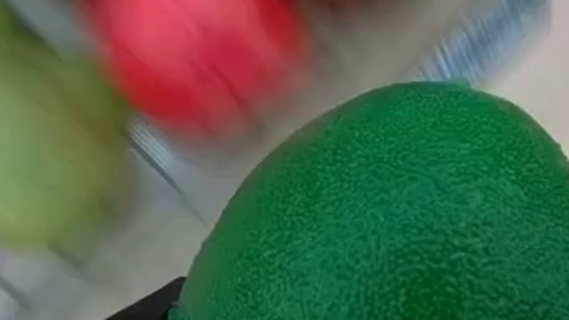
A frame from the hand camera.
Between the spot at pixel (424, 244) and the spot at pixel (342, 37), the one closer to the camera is the spot at pixel (424, 244).
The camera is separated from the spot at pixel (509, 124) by 0.073 m.
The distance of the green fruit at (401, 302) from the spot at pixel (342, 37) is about 0.218 m.
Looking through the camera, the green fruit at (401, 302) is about 0.063 m away.
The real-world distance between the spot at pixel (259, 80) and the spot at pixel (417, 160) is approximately 0.138 m.
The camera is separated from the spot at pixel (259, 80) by 0.201 m.
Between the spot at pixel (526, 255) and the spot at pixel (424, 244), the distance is 0.013 m.
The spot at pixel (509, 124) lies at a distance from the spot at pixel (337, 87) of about 0.192 m.
